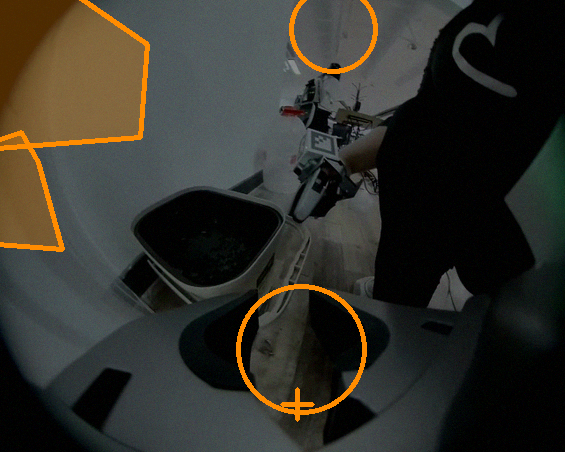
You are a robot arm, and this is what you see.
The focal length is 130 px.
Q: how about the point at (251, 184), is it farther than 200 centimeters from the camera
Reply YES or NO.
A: NO.
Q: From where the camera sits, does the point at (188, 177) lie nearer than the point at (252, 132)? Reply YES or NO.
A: YES.
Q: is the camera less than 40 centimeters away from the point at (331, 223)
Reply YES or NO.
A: NO.
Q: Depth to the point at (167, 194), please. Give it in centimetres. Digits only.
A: 31.7
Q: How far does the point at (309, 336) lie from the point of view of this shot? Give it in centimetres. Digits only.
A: 25.3
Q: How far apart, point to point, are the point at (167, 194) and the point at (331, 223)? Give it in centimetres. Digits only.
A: 66.8
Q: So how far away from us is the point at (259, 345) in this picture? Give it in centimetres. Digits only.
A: 23.1
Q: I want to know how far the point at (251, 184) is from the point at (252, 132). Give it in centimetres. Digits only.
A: 30.8
